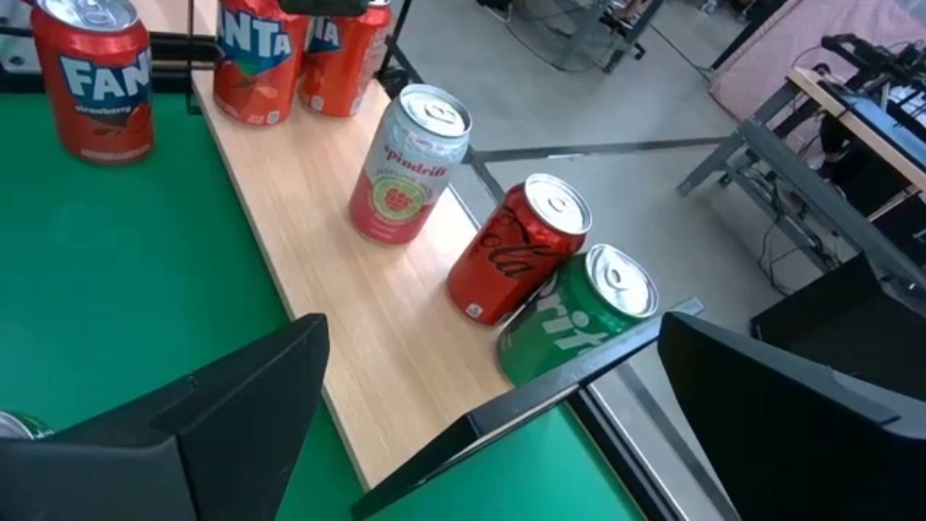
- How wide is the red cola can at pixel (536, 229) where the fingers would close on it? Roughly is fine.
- Around 6 centimetres
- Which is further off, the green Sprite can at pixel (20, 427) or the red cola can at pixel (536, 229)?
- The red cola can
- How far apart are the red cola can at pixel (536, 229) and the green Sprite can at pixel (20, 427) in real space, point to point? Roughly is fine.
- Around 27 centimetres
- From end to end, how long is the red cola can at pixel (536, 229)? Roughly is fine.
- Around 13 centimetres
